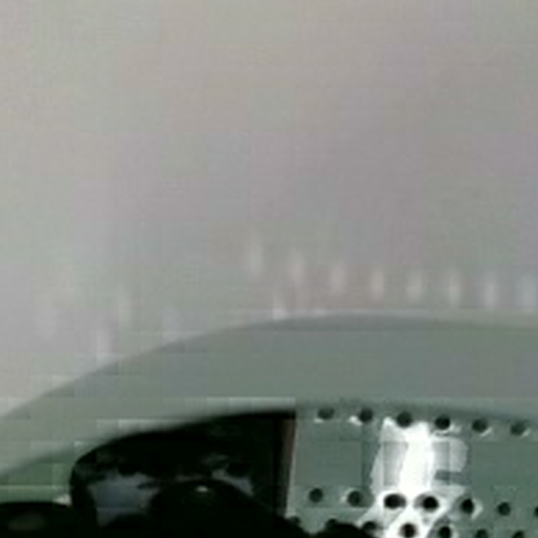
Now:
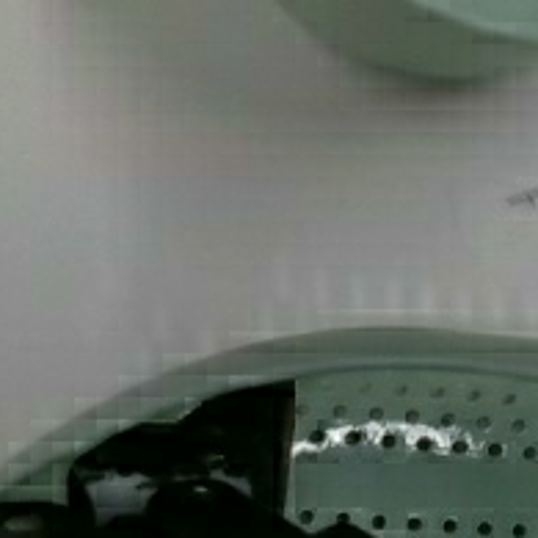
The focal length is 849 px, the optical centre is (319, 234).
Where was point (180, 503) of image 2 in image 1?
on the gripper
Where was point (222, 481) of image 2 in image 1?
on the gripper
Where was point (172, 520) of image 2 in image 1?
on the gripper
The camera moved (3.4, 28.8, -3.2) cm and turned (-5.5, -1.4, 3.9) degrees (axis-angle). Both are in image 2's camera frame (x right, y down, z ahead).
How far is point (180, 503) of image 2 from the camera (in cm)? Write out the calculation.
In image 1: it moves with the camera, so can't triangulate
Depth ~ 10.1 cm
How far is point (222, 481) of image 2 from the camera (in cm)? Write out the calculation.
In image 1: it moves with the camera, so can't triangulate
Depth ~ 10.5 cm
